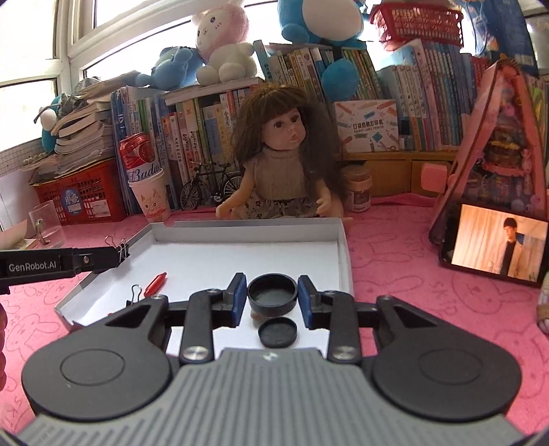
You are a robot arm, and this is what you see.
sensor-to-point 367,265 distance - 28.5 cm
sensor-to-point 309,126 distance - 37.3 cm
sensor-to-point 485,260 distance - 21.8 cm
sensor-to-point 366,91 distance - 43.3 cm
